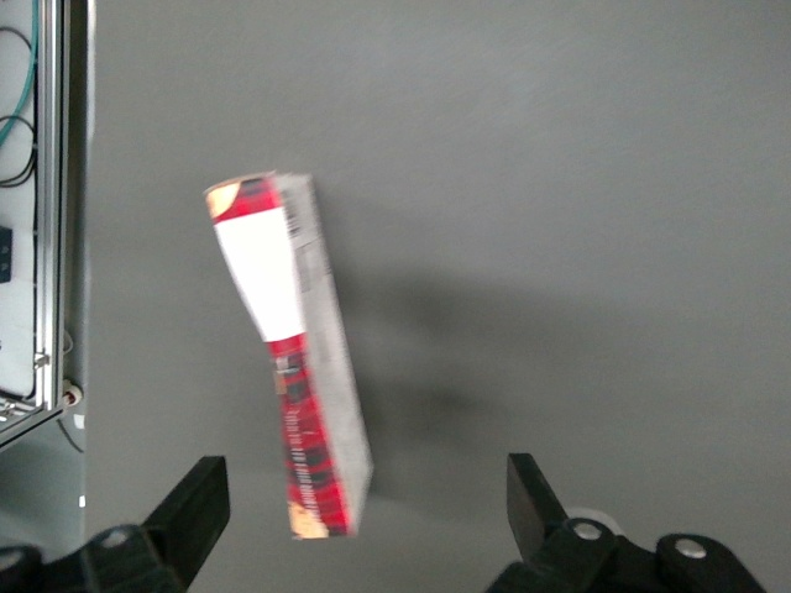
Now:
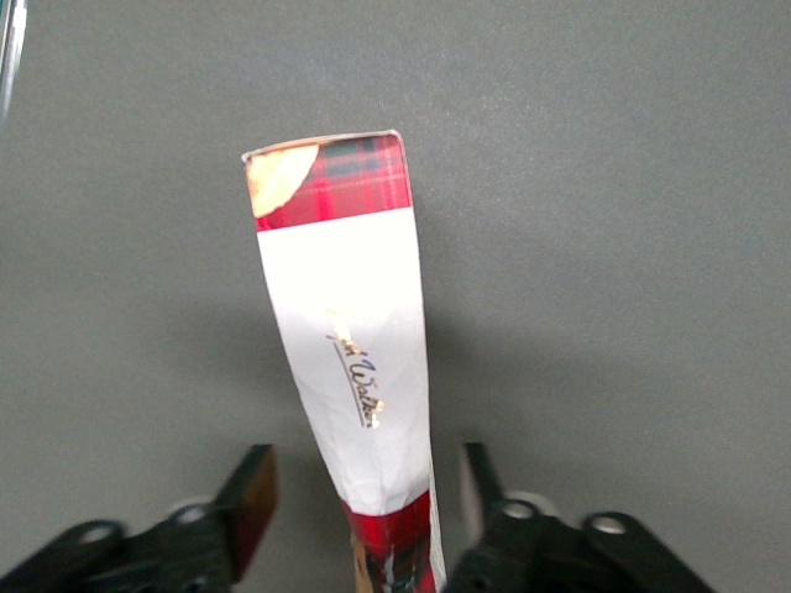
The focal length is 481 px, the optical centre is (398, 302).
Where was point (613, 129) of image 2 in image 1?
[427, 139]
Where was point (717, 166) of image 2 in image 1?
[489, 157]
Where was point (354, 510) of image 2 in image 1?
[265, 341]
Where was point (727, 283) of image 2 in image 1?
[502, 227]
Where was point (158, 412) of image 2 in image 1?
[190, 319]
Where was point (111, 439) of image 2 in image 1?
[166, 336]
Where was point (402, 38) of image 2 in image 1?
[302, 94]
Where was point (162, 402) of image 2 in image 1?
[192, 314]
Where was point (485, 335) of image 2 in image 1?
[366, 265]
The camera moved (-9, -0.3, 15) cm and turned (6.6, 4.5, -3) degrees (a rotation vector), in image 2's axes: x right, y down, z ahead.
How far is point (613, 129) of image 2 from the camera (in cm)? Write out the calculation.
Match in image 1: (427, 139)
Lens distortion: small
Corrected for the turn = (427, 139) rotated by (-6.6, -4.5, 3) degrees = (396, 200)
Shift in x = 396 - 613 = -217 px
Pixels from centre = 396 - 398 = -2 px
Depth = (focal length × move right - pixels from centre × move ahead) / shift = (481 × (-9) - (-2) × 15) / (-217) = (-4329 - (-30)) / (-217) = -4299 / (-217) = 19.8 cm
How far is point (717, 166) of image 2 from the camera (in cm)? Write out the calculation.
Match in image 1: (489, 157)
Lens distortion: small
Corrected for the turn = (489, 157) rotated by (-6.6, -4.5, 3) degrees = (454, 221)
Shift in x = 454 - 717 = -263 px
Pixels from centre = 454 - 398 = 56 px
Depth = (focal length × move right - pixels from centre × move ahead) / shift = (481 × (-9) - 56 × 15) / (-263) = (-4329 - 840) / (-263) = -5169 / (-263) = 19.7 cm
